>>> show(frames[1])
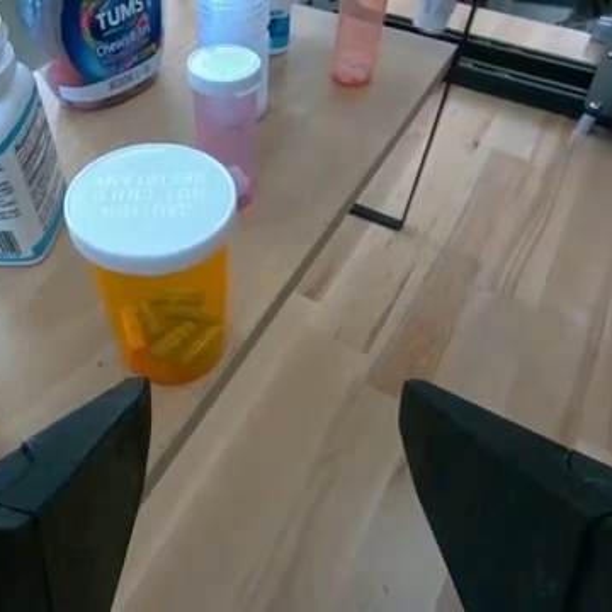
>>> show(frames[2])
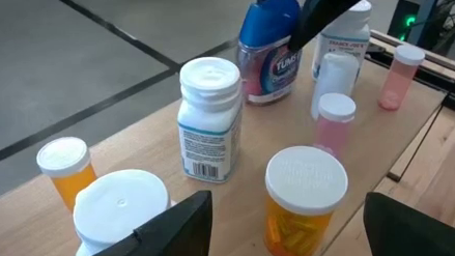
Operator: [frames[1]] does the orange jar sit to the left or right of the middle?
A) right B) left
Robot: B
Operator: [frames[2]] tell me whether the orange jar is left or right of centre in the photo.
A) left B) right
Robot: B
